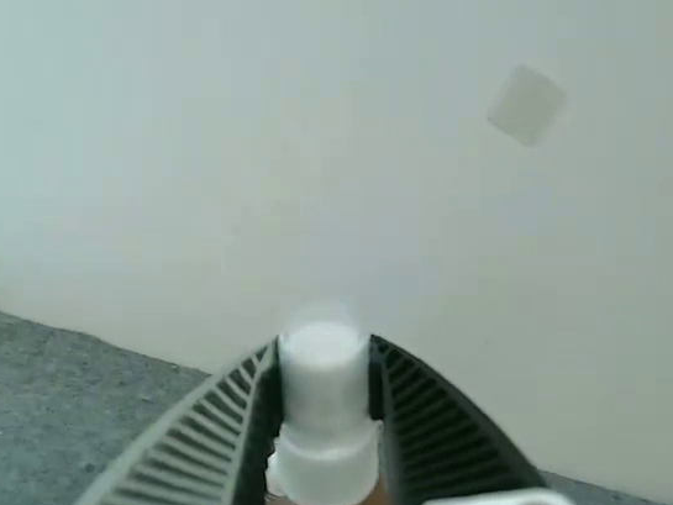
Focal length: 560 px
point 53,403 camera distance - 16.2 in
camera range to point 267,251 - 20.5 in
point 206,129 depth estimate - 18.9 in
